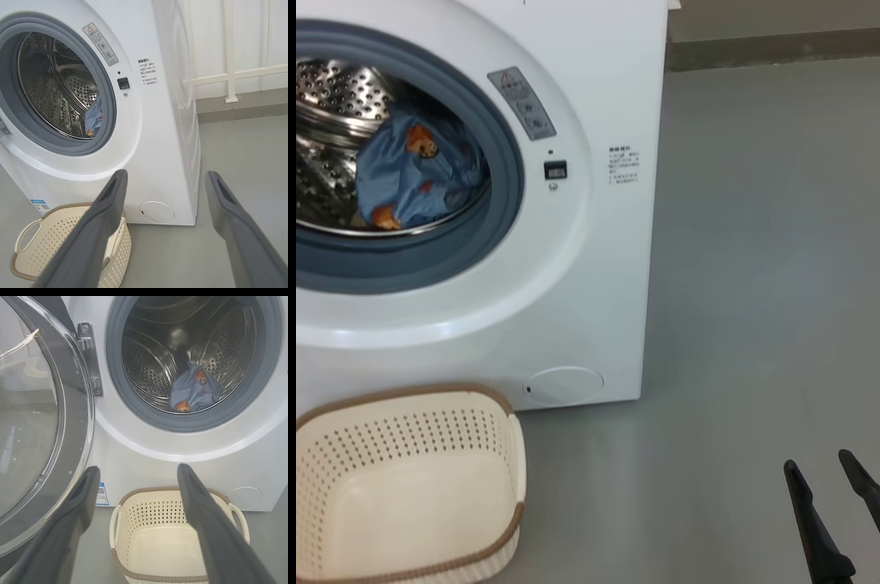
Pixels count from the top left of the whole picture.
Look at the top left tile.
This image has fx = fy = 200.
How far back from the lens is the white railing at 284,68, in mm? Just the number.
957

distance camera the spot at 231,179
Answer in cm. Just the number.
68.5

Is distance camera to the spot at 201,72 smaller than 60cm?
no

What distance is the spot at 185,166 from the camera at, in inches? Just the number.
18.0

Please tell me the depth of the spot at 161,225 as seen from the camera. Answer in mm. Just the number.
595

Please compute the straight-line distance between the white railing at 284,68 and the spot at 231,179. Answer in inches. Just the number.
28.5

